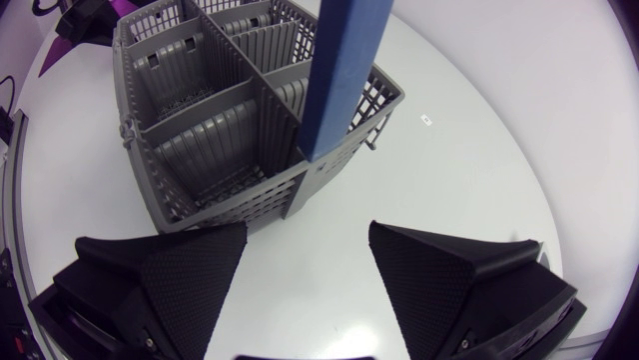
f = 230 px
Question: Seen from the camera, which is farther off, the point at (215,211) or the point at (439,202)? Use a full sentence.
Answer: Of the point at (215,211) and the point at (439,202), the more remote from the camera is the point at (439,202).

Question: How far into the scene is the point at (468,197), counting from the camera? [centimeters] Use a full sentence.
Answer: The z-distance from the camera to the point at (468,197) is 25.9 cm.

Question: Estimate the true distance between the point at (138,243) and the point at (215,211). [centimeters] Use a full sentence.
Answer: Taking depth into account, the point at (138,243) and the point at (215,211) are 4.0 cm apart.

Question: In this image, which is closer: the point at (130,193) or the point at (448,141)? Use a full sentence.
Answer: Depth-wise, of the point at (130,193) and the point at (448,141), the nearer is the point at (130,193).

